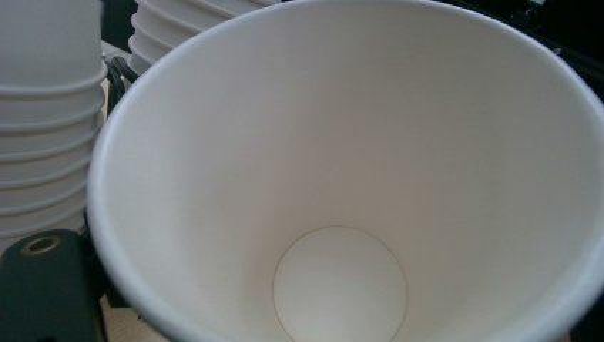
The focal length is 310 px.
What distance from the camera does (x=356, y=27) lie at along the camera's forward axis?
0.262 ft

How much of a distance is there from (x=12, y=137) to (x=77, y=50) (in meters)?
0.045

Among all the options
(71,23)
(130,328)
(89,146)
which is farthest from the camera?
(130,328)

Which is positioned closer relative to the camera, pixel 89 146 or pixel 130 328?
pixel 89 146

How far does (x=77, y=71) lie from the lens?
0.454 ft

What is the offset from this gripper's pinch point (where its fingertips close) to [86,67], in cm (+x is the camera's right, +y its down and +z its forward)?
(-11.0, -5.0, 3.1)

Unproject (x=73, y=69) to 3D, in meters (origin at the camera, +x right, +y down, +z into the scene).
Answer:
(-0.101, -0.045, 0.136)

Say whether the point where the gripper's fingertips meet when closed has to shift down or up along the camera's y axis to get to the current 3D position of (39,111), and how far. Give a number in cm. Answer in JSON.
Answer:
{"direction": "up", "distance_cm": 2.7}

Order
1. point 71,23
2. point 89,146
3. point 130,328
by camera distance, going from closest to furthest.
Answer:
point 71,23
point 89,146
point 130,328

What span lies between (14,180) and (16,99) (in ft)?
0.131

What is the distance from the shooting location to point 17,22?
11.3cm

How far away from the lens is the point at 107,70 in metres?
0.172

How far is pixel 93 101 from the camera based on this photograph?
0.154 m

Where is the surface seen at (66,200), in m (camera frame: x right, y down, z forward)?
(-0.127, 0.016, 0.165)

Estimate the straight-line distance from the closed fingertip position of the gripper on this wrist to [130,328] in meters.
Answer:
0.172

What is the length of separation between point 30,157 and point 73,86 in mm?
37

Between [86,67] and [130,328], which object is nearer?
[86,67]

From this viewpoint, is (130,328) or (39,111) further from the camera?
(130,328)

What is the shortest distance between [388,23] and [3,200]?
0.177 m

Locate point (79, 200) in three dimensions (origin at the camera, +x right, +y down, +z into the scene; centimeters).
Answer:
(-12.6, 1.6, 17.3)

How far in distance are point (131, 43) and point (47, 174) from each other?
0.088 meters

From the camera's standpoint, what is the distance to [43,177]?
14.6 cm

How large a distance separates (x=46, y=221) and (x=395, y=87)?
184 mm

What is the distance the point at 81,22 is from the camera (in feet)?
0.436

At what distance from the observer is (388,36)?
0.079 metres

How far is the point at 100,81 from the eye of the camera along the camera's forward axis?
156mm
